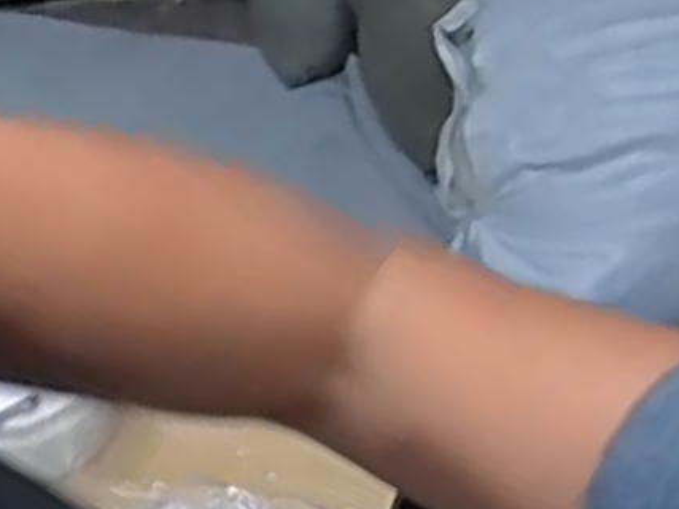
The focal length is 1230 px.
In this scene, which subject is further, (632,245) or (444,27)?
(444,27)

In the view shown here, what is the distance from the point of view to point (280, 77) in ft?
7.64

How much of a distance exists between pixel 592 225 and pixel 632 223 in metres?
0.04

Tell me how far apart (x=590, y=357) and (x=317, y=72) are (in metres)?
1.97

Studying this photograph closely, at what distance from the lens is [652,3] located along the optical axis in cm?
131.4

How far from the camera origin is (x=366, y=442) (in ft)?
1.20

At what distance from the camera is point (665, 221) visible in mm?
1373

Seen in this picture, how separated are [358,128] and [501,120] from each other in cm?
82.7

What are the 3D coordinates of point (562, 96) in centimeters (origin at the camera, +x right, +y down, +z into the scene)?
(25.2, -17.9, 138.2)

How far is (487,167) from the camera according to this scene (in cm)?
144.9

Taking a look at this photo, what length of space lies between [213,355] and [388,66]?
156.2 centimetres

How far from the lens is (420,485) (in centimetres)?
36.3

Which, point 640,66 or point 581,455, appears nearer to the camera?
point 581,455

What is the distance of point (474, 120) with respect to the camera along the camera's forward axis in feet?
4.79

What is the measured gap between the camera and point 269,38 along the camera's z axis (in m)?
2.49

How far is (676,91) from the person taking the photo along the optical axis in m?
1.34

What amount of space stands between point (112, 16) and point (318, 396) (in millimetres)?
2398

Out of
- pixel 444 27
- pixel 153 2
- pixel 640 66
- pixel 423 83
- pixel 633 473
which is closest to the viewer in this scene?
pixel 633 473

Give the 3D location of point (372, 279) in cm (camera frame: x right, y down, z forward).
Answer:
(1.0, 0.7, 35.5)

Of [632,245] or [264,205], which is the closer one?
[264,205]

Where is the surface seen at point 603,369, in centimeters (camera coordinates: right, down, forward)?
(7.2, 3.1, 33.1)

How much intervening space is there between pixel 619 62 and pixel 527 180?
0.553 feet

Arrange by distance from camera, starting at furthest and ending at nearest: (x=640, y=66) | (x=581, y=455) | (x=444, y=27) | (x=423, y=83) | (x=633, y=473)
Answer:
(x=423, y=83), (x=444, y=27), (x=640, y=66), (x=581, y=455), (x=633, y=473)
